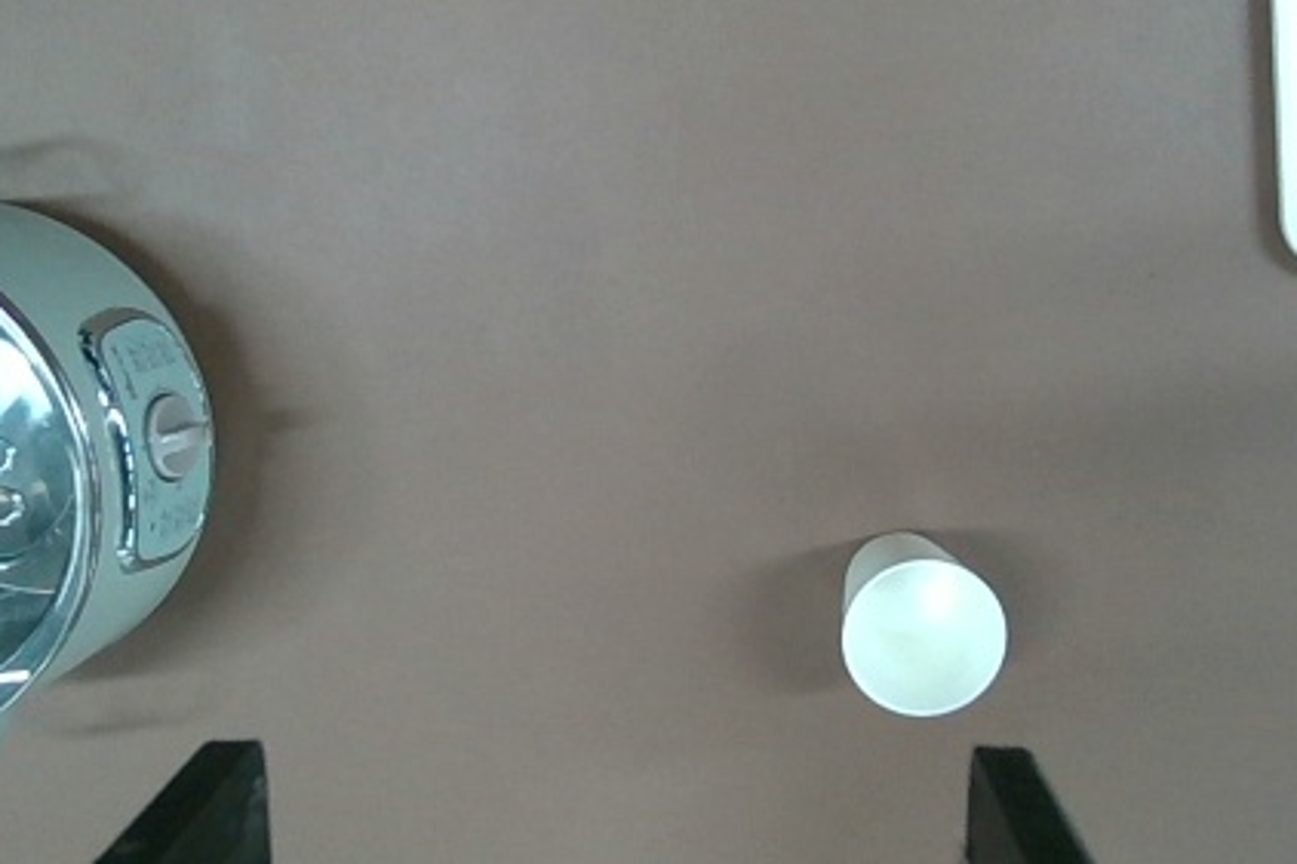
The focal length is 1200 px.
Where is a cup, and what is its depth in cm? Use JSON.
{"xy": [923, 631], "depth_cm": 55.6}
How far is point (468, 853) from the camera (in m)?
0.671
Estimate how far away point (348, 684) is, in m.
0.659
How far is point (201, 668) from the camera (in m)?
0.661
